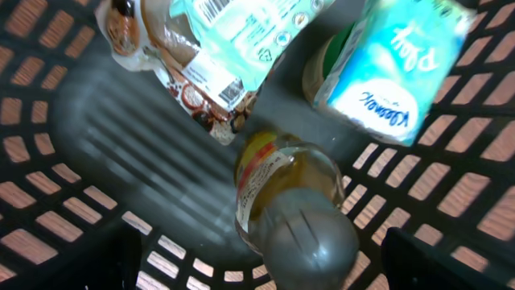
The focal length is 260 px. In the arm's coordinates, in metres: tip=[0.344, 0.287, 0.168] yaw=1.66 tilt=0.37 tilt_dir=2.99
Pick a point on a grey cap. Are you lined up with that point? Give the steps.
Grey cap: pixel (310, 241)
Spot straight below the gripper: (255, 238)
Offset right in the image ≈ 0.014 m
Offset up in the image ≈ 0.008 m
Image right, in the arm's axes = (cos(yaw), sin(yaw)) = (cos(1.66), sin(1.66)) = (-0.089, 0.996)
Image up, in the arm's axes = (-sin(yaw), cos(yaw)) = (-0.996, -0.089)
Move = offset right × image right + offset up × image up = 0.014 × (-0.089, 0.996) + 0.008 × (-0.996, -0.089) = (-0.009, 0.013) m
Target = tip + move = (0.344, 0.287) + (-0.009, 0.013) = (0.335, 0.300) m
Length of the move = √((-0.009)² + 0.013²) = 0.016 m
Lined up (within 0.02 m)? 0.016 < 0.02, so yes
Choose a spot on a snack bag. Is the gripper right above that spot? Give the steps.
Snack bag: pixel (204, 68)
Spot straight below the gripper: (255, 238)
Offset right in the image ≈ -0.029 m
Offset up in the image ≈ 0.079 m
Image right, in the arm's axes = (cos(yaw), sin(yaw)) = (cos(1.66), sin(1.66)) = (-0.089, 0.996)
Image up, in the arm's axes = (-sin(yaw), cos(yaw)) = (-0.996, -0.089)
Move = offset right × image right + offset up × image up = -0.029 × (-0.089, 0.996) + 0.079 × (-0.996, -0.089) = (-0.076, -0.036) m
Target = tip + move = (0.344, 0.287) + (-0.076, -0.036) = (0.268, 0.251) m
Length of the move = √((-0.076)² + (-0.036)²) = 0.084 m
Lined up (within 0.02 m)? 0.084 ≥ 0.02, so no
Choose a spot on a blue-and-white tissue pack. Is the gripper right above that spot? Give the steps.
Blue-and-white tissue pack: pixel (395, 65)
Spot straight below the gripper: (255, 238)
Offset right in the image ≈ 0.071 m
Offset up in the image ≈ 0.070 m
Image right, in the arm's axes = (cos(yaw), sin(yaw)) = (cos(1.66), sin(1.66)) = (-0.089, 0.996)
Image up, in the arm's axes = (-sin(yaw), cos(yaw)) = (-0.996, -0.089)
Move = offset right × image right + offset up × image up = 0.071 × (-0.089, 0.996) + 0.070 × (-0.996, -0.089) = (-0.076, 0.064) m
Target = tip + move = (0.344, 0.287) + (-0.076, 0.064) = (0.268, 0.351) m
Length of the move = √((-0.076)² + 0.064²) = 0.099 m
Lined up (within 0.02 m)? 0.099 ≥ 0.02, so no
